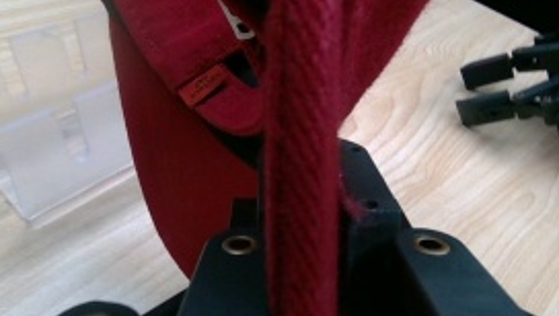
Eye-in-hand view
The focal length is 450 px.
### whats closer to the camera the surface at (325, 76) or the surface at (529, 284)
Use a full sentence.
From the camera's viewpoint, the closer of the surface at (325, 76) and the surface at (529, 284) is the surface at (325, 76).

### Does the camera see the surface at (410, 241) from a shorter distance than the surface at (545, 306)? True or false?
True

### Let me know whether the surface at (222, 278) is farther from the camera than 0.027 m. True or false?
True

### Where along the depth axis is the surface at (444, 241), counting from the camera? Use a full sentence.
The camera is separated from the surface at (444, 241) by 0.077 m.

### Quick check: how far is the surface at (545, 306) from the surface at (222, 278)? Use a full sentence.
The estimated distance from the surface at (222, 278) to the surface at (545, 306) is 0.323 m.

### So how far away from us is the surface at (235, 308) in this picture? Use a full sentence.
The surface at (235, 308) appears at a camera distance of 0.062 m.

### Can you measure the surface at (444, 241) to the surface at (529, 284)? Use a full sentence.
Between the surface at (444, 241) and the surface at (529, 284), the distance is 0.301 m.

